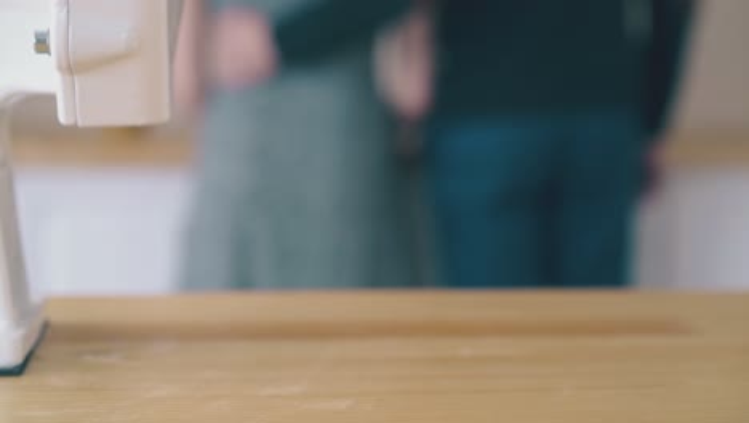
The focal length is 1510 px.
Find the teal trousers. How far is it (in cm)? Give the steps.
Location: (535, 199)
Edges: (434, 204), (637, 193)
Apparent span = √((637 − 434)² + (204 − 193)²) = 203 px
Actual span ≈ 37.0 cm
Depth = focal length × actual span / apparent span = 1510 × 37.0 / 203 = 275.2 cm
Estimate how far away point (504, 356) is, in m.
1.841
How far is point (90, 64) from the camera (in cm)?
171.0
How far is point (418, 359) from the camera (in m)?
1.828
